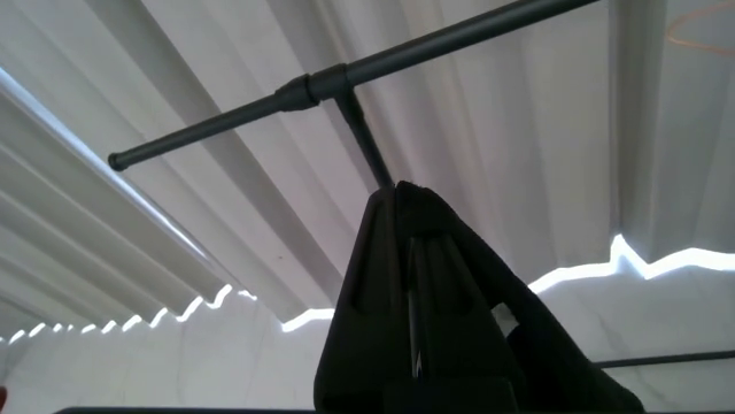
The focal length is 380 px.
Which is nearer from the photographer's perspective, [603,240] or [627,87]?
[627,87]

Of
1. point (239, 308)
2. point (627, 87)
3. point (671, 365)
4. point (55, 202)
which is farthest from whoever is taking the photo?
point (239, 308)

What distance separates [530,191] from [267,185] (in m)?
0.765

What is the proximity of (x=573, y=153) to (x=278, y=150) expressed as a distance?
0.777m

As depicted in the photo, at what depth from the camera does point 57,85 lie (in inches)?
35.30

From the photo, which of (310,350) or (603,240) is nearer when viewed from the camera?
(603,240)

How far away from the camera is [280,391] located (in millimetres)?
1391

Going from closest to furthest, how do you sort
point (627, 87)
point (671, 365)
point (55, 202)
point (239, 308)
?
point (627, 87) → point (671, 365) → point (55, 202) → point (239, 308)

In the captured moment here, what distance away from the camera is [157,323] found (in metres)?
1.855

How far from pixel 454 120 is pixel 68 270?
1.736m

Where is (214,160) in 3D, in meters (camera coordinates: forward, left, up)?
(1.014, 0.412, 0.132)

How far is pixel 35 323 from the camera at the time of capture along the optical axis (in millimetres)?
2055

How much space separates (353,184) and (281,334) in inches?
32.05

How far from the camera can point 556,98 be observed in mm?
872

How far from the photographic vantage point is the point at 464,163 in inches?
41.24

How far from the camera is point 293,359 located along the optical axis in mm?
1458

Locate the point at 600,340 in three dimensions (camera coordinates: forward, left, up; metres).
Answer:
(1.106, -0.701, -0.394)

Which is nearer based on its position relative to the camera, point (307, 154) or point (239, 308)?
point (307, 154)

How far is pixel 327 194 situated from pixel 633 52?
825 mm

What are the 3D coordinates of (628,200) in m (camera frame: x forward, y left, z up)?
(1.058, -0.752, 0.024)

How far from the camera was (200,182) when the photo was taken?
3.545 ft

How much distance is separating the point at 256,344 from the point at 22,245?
3.359ft

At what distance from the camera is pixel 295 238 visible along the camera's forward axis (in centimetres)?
127.7
